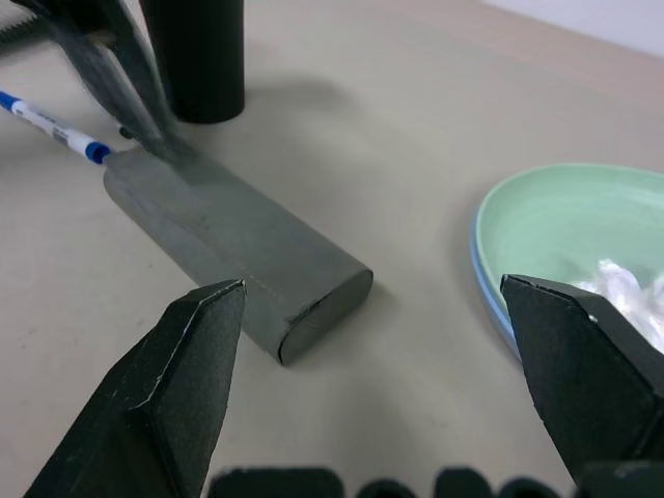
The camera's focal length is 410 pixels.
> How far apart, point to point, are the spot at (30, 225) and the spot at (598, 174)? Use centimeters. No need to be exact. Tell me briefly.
About 33 centimetres.
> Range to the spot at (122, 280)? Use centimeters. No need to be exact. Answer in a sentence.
It's 20 centimetres away.
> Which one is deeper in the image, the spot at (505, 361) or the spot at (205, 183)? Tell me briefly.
the spot at (205, 183)
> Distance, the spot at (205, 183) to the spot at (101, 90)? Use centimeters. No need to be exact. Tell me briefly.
~6 centimetres
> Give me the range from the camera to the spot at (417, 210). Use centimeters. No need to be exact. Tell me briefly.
25 centimetres or so.
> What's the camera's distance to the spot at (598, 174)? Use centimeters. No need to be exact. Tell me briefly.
Close to 24 centimetres.
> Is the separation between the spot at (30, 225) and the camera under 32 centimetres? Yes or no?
yes
